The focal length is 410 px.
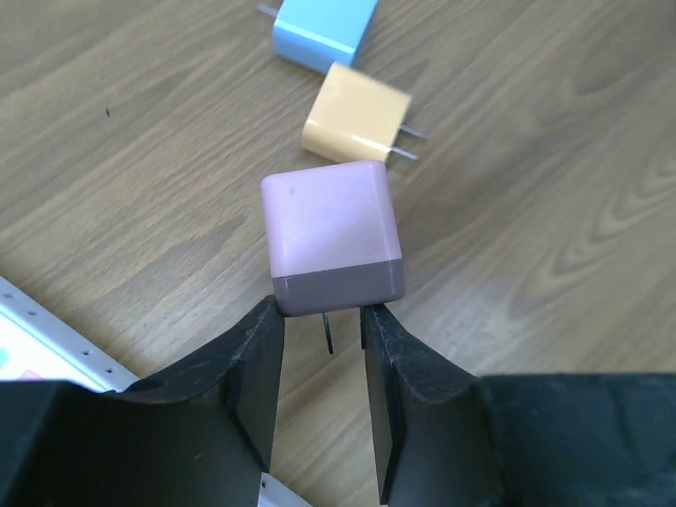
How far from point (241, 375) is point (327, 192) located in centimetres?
5.9

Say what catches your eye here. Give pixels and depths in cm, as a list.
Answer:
- small blue square plug [323,33]: 19.8 cm
- pink cube-shaped plug [332,237]: 12.1 cm
- small yellow square plug [356,111]: 19.4 cm

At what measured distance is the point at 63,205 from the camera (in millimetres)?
202

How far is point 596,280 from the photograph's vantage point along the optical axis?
0.225 meters

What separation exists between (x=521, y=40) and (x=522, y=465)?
0.881ft

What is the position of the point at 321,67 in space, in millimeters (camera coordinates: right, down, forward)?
(-10, -99, 211)

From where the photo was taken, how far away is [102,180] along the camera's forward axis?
206 mm

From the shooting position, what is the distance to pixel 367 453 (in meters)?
0.202

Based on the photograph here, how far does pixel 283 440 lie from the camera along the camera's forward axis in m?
0.199

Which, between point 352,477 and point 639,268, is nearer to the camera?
point 352,477

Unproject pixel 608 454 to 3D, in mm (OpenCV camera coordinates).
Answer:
(20, 14, 30)

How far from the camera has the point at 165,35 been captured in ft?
0.716

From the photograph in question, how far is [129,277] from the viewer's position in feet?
0.660

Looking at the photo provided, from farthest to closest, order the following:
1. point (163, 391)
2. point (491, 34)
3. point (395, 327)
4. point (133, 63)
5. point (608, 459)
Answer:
1. point (491, 34)
2. point (133, 63)
3. point (395, 327)
4. point (163, 391)
5. point (608, 459)

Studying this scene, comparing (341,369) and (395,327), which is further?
(341,369)

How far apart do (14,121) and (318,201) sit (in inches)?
7.27

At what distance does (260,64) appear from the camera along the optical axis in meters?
0.222

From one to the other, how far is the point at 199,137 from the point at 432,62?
0.444ft
